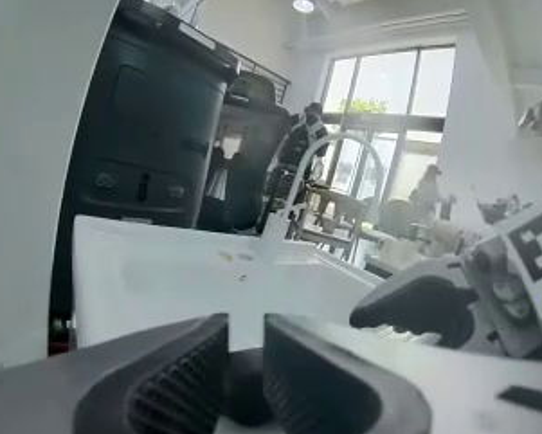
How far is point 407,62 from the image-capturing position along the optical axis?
4998 millimetres

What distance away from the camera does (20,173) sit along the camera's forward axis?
0.766 ft

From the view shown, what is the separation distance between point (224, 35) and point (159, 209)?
18.812ft

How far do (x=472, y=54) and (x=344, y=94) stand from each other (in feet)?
9.713

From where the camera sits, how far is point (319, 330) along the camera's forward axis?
0.097 metres

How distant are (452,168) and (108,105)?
16.556ft

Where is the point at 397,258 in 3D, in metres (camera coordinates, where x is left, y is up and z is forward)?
(-0.560, -0.191, 1.181)

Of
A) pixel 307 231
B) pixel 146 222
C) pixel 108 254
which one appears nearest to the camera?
pixel 108 254

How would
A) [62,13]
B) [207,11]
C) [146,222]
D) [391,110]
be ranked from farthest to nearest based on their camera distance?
1. [391,110]
2. [207,11]
3. [146,222]
4. [62,13]

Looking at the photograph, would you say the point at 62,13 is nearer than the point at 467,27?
Yes

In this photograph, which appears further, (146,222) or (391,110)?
(391,110)

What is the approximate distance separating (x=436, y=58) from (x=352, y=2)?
7.252 feet

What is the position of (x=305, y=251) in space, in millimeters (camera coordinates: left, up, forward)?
(-106, -106, 844)

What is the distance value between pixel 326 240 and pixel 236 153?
86.4 centimetres

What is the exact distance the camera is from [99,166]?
24.34 inches

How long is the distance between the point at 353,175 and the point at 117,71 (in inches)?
231.37

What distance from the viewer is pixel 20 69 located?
0.640ft

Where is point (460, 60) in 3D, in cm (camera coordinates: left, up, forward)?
(-350.3, 268.4, 396.4)

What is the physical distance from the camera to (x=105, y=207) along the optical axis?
2.176 feet

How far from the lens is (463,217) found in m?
3.987

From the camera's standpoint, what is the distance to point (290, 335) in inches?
3.65

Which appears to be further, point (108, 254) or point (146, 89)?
point (146, 89)

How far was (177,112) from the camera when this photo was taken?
2.408ft
